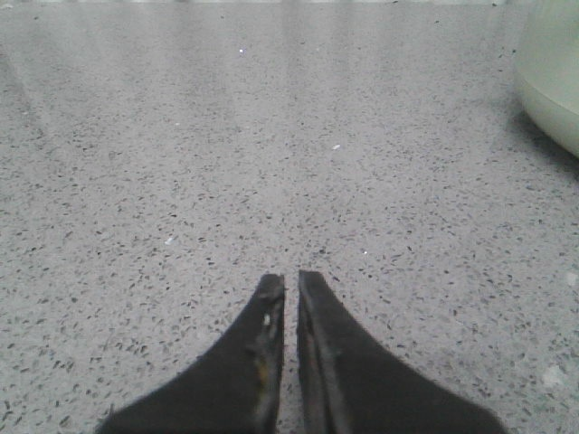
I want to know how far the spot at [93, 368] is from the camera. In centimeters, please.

15.2 centimetres, roughly.

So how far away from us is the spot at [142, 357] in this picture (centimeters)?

Roughly 15.6 centimetres from the viewpoint.

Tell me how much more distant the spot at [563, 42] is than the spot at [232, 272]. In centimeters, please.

I'd say 3.5 centimetres.

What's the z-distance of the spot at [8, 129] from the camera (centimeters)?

Depth: 29.9 centimetres.

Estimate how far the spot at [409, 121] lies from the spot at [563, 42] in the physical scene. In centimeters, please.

Straight line: 10.1 centimetres.

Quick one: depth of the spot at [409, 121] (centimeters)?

Roughly 30.4 centimetres.

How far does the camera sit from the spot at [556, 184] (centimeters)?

I'd say 23.9 centimetres.

